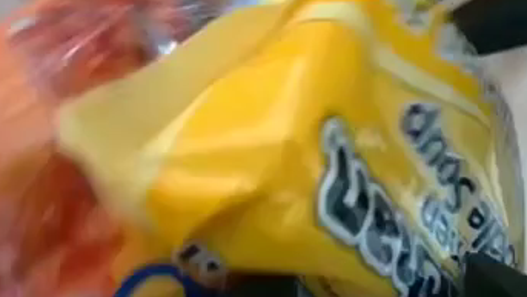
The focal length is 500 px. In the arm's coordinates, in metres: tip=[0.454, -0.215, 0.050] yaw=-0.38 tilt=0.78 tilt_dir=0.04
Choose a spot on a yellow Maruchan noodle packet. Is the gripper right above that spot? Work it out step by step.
Yellow Maruchan noodle packet: at (301, 151)
Where the gripper would land: (380, 275)
Offset right in the picture: about -0.036 m
Offset up in the picture: about 0.026 m
Picture right, in the arm's axes = (cos(yaw), sin(yaw)) = (cos(-0.38), sin(-0.38)) = (0.929, -0.371)
Picture up, in the arm's axes = (-sin(yaw), cos(yaw)) = (0.371, 0.929)
Move = offset right * picture right + offset up * picture up = -0.036 * (0.929, -0.371) + 0.026 * (0.371, 0.929) = (-0.024, 0.038) m
Target = tip + move = (0.454, -0.215) + (-0.024, 0.038) = (0.430, -0.177) m
Length of the move = sqrt((-0.024)^2 + 0.038^2) = 0.045 m
Lined up (within 0.02 m)? 0.045 >= 0.02, so no
